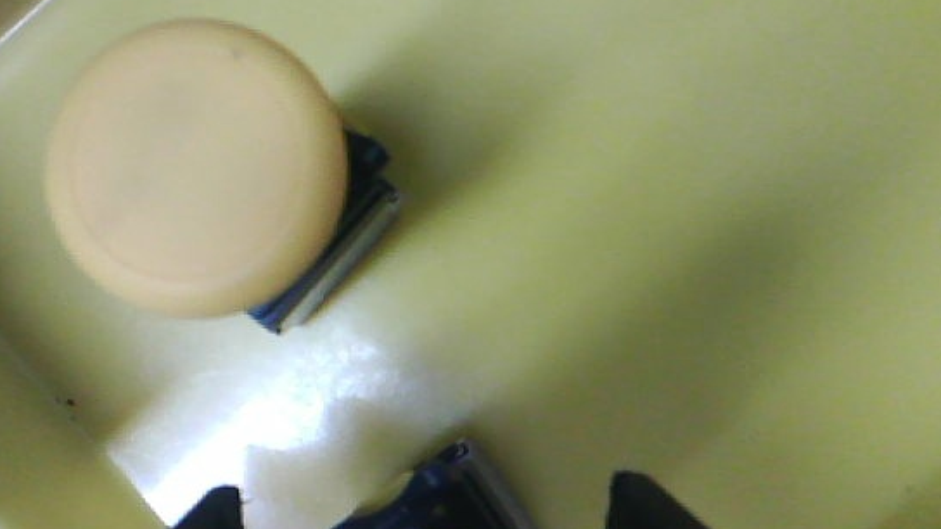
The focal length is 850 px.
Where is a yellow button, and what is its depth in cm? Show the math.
Position in the image: (198, 158)
Opposite edges: (47, 167), (346, 167)
Apparent span = 346 - 47 = 299 px
Actual span: about 3.7 cm
Depth = focal length * actual span / apparent span = 850 * 3.7 / 299 = 10.5 cm
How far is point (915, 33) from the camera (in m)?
0.178
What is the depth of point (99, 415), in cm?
18.6
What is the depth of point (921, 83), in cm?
17.8
